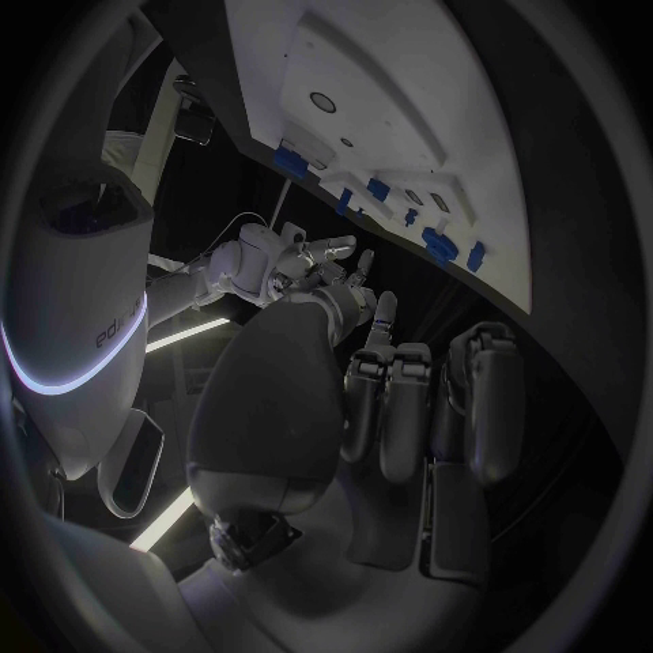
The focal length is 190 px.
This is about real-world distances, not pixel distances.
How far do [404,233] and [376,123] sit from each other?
30.8cm

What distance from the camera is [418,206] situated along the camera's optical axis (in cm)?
18.2

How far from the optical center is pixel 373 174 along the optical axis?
199 mm

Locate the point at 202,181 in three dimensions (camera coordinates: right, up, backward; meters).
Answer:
(-0.854, 0.783, -0.933)

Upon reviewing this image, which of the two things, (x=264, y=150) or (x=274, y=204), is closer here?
(x=264, y=150)

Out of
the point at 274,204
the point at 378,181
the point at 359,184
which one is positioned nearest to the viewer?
the point at 378,181

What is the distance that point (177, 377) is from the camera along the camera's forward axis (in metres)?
1.737

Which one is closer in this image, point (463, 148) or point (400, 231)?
point (463, 148)

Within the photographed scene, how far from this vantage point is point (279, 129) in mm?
201

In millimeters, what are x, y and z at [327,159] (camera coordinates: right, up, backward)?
(-2, 173, -205)

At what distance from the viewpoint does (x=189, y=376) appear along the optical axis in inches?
76.07

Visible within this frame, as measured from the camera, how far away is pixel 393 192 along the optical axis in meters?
0.193

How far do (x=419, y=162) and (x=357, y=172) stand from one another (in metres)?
0.145

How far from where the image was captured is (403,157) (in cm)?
11.5

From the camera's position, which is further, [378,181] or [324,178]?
[324,178]

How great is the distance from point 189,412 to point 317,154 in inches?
94.79

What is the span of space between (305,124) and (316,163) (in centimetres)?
5.6

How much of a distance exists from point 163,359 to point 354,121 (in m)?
2.599

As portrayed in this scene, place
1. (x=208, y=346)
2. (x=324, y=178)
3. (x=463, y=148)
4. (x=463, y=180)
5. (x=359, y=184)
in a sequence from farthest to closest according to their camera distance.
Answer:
(x=208, y=346), (x=324, y=178), (x=359, y=184), (x=463, y=180), (x=463, y=148)

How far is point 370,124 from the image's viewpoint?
0.329ft

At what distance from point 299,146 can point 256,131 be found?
0.133 meters

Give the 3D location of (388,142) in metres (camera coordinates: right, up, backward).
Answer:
(0.045, 0.111, -0.109)

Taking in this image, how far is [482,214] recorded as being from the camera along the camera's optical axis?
0.378 ft
